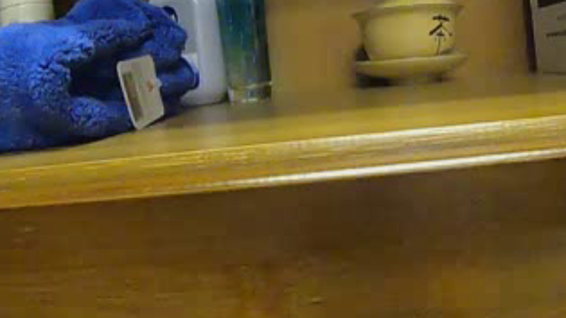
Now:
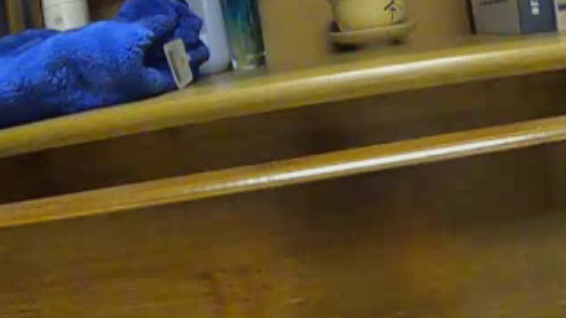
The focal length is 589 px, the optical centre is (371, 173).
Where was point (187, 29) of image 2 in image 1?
[164, 44]
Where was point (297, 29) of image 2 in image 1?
[315, 54]
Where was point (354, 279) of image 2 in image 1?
moved
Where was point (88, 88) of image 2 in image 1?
out of view
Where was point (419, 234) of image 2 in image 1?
moved
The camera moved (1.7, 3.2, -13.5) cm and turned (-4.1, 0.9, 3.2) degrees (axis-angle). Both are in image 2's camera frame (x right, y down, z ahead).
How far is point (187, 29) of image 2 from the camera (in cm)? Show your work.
In image 1: (164, 44)
Lens distortion: too large to triangulate
Depth by eye ≈ 44.6 cm
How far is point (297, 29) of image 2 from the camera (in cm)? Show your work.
In image 1: (315, 54)
Lens distortion: too large to triangulate
Depth by eye ≈ 64.4 cm
